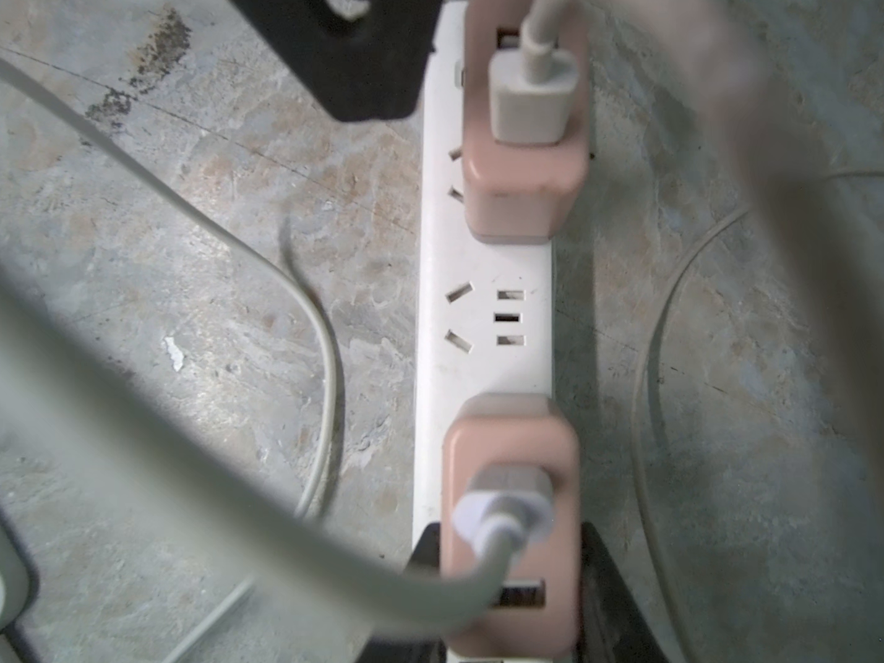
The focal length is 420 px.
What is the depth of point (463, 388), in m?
0.109
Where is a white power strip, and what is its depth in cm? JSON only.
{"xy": [484, 307], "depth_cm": 11.2}
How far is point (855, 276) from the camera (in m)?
0.153
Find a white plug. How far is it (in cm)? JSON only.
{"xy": [525, 511], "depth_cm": 7.2}
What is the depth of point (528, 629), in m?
0.074
